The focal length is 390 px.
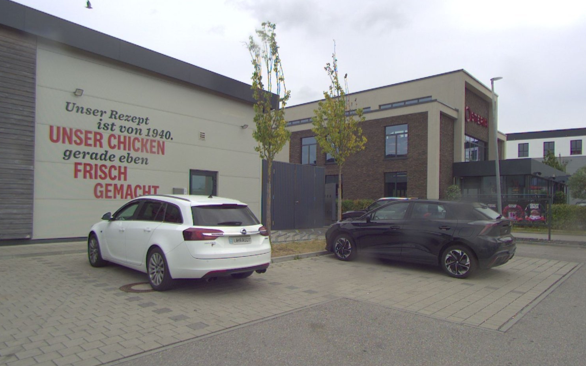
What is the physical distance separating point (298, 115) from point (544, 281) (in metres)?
28.9

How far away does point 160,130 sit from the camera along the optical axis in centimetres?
1331

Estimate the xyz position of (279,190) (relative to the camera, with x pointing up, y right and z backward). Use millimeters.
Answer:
(-326, -607, -17831)

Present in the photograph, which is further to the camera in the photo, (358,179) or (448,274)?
(358,179)

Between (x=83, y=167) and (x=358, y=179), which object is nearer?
(x=83, y=167)

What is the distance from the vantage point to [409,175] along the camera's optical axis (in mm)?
23937

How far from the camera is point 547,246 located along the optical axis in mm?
12297

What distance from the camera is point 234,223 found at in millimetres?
5947

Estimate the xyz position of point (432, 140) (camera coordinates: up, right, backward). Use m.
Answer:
(2.35, 8.20, -23.15)

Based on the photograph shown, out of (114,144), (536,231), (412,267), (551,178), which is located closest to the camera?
(412,267)

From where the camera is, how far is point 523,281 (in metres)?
7.14

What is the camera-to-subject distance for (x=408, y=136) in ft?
79.1

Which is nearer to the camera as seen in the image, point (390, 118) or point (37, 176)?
point (37, 176)

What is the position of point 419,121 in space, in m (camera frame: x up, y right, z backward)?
(3.53, 7.59, -23.64)

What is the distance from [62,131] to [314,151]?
64.8 ft

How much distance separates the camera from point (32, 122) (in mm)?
10523

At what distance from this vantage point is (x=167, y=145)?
13.6 metres

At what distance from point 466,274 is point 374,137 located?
18811 mm

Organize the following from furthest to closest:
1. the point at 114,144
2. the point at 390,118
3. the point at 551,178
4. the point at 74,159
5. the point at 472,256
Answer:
the point at 551,178 → the point at 390,118 → the point at 114,144 → the point at 74,159 → the point at 472,256

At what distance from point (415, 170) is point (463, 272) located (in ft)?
55.4

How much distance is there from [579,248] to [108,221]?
12917 millimetres

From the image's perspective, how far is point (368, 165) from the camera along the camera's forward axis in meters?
25.9

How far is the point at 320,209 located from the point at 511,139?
7212 centimetres
